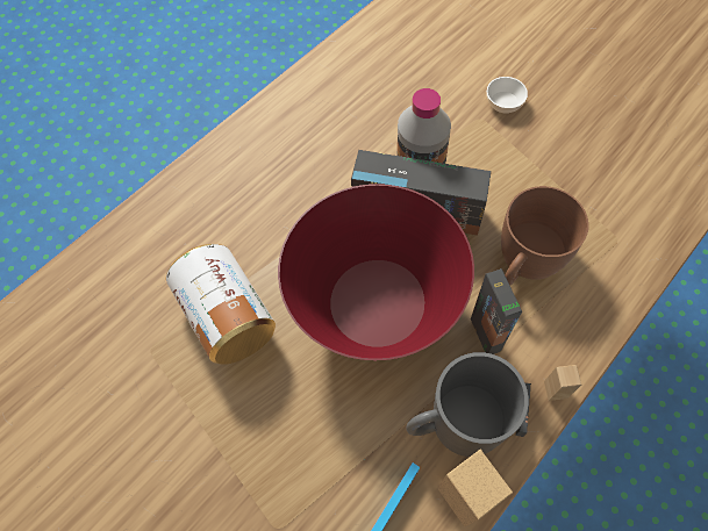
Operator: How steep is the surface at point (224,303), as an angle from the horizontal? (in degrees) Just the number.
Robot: 6
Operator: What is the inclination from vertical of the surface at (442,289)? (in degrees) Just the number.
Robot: 26
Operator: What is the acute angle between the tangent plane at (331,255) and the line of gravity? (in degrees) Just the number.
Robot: 26
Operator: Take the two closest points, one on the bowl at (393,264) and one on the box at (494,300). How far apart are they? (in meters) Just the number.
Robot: 0.008
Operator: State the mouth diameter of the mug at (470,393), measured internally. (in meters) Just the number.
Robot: 0.076
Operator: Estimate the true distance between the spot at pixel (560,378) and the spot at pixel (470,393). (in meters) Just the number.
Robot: 0.096
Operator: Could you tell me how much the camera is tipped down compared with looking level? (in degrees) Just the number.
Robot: 63
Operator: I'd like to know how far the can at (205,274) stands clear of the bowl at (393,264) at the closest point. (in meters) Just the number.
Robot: 0.034
